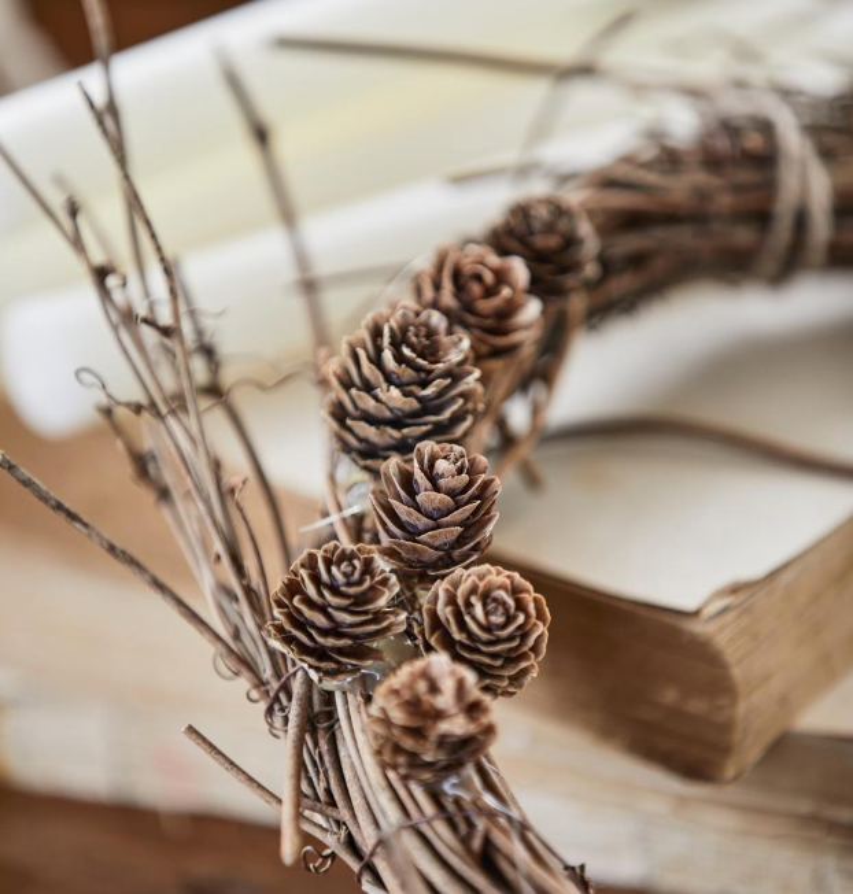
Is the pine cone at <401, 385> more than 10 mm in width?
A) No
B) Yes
B) Yes

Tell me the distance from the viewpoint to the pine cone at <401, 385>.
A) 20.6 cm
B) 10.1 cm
A) 20.6 cm

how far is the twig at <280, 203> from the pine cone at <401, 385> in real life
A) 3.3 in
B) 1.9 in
A) 3.3 in

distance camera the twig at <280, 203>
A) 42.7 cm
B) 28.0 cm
B) 28.0 cm

